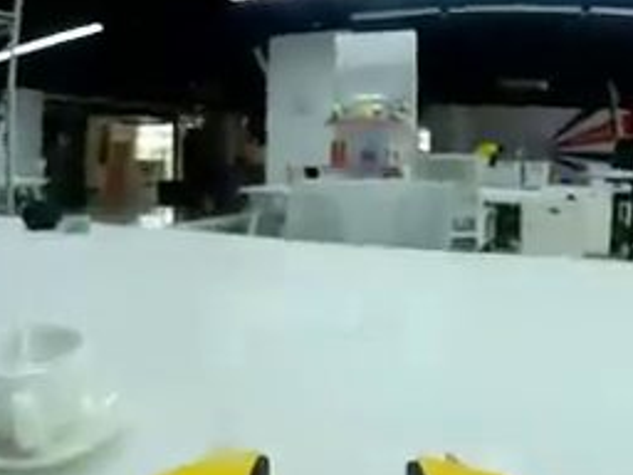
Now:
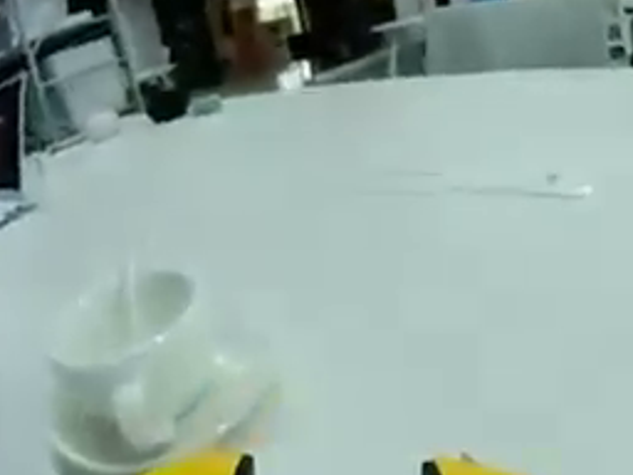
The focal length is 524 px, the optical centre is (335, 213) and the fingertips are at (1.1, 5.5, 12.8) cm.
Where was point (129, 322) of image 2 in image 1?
[21, 354]
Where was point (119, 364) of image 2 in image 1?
[15, 379]
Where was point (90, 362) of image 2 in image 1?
out of view
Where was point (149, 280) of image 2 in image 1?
[41, 329]
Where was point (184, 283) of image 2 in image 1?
[73, 336]
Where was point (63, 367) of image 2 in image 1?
out of view
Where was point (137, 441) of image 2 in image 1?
[21, 439]
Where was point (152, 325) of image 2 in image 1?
[39, 364]
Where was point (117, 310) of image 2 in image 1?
[11, 344]
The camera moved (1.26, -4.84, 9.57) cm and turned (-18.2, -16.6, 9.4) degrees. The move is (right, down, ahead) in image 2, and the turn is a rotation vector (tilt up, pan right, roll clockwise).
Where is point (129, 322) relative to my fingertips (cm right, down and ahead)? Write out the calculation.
In image 1: (21, 354)
Lens distortion: too large to triangulate
Estimated depth ≈ 30.3 cm
Right of the camera ≈ -12.8 cm
Down from the camera ≈ 6.8 cm
Offset = (right, down, depth) − fingertips = (-12.8, 6.8, 30.3) − (1.1, 5.5, 12.8) = (-13.9, 1.3, 17.5) cm
Would closing now pinch that exact spot? no
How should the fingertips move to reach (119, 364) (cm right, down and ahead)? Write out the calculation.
In image 1: (15, 379)
Lens distortion: too large to triangulate
Estimated depth ≈ 23.1 cm
Right of the camera ≈ -10.4 cm
Down from the camera ≈ 7.3 cm
Offset = (right, down, depth) − fingertips = (-10.4, 7.3, 23.1) − (1.1, 5.5, 12.8) = (-11.5, 1.8, 10.3) cm
Would closing now pinch that exact spot? no
